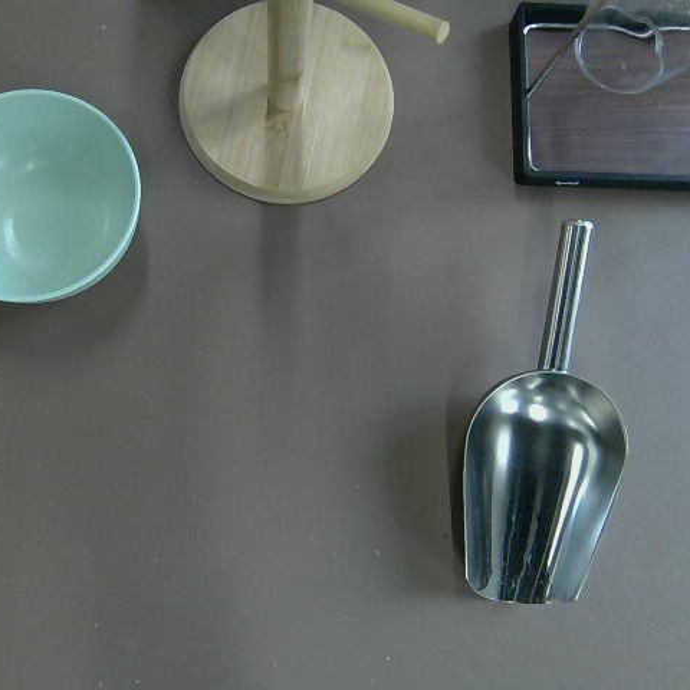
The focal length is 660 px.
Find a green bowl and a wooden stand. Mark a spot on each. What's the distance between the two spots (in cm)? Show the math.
Green bowl: pixel (28, 186), depth: about 44.2 cm
Wooden stand: pixel (286, 92), depth: about 43.5 cm
Difference in the image plane: about 18.2 cm
Depth difference = 44.2 - 43.5 = 0.7 cm
Distance = sqrt(difference in the image plane^2 + depth difference^2) = sqrt(18.2^2 + 0.7^2) = 18.2 cm
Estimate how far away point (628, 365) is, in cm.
44.7
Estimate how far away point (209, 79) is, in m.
0.462
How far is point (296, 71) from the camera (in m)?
0.413
